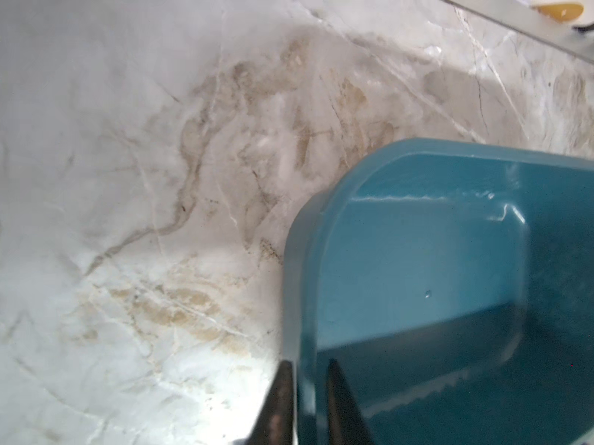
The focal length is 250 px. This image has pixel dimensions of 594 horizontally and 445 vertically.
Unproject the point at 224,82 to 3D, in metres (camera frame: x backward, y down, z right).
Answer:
(-0.128, -0.065, -0.035)

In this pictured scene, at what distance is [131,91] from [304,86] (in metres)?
0.082

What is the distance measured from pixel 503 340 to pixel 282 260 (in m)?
0.207

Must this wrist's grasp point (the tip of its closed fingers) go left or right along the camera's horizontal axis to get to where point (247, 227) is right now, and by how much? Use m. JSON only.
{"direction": "left", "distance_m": 0.032}

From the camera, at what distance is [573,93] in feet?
0.718

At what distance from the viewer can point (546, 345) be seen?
0.183 meters

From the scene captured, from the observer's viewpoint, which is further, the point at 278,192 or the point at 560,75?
the point at 560,75

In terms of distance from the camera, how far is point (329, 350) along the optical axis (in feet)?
0.486

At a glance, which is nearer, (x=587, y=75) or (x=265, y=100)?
(x=265, y=100)

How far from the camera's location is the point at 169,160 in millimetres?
123

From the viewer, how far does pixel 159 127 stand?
0.121m

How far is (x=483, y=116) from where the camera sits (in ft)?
0.605

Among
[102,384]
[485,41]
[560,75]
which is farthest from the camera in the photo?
[560,75]

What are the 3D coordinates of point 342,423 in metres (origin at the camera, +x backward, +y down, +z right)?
(-0.062, 0.048, 0.012)

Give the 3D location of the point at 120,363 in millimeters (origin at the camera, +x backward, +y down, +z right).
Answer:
(-121, 62, -82)

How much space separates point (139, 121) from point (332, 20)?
115 mm

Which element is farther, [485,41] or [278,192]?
[485,41]

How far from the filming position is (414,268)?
0.168 metres

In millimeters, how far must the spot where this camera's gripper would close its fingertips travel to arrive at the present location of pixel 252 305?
55

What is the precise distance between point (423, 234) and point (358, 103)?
0.092 meters

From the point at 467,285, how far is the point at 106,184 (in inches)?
9.31

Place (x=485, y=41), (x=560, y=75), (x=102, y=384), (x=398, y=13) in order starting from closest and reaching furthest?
(x=102, y=384)
(x=398, y=13)
(x=485, y=41)
(x=560, y=75)

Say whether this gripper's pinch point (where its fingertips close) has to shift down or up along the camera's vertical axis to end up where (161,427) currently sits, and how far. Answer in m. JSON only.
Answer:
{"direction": "down", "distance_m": 0.044}

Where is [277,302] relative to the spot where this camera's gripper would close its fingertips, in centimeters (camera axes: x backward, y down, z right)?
(-4.9, -1.0, -1.7)

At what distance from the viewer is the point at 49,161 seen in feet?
0.360

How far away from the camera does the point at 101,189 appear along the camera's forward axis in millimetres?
115

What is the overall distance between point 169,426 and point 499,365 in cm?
23.8
